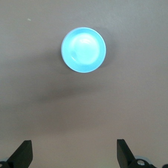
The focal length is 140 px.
(1) Check whether the width of the blue bowl near [83, 50] is under 7 centimeters.
(a) Yes (b) No
Solution: b
